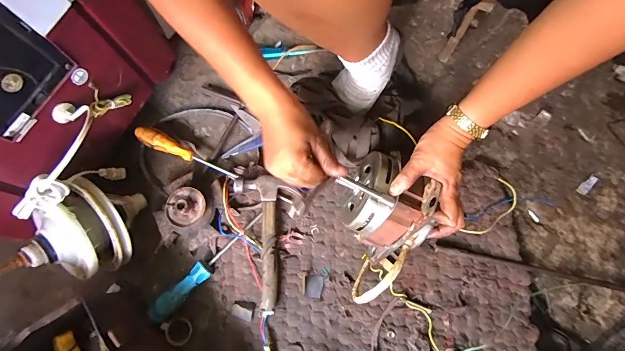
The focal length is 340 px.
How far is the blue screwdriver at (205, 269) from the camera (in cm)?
51.2
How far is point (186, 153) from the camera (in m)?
0.554
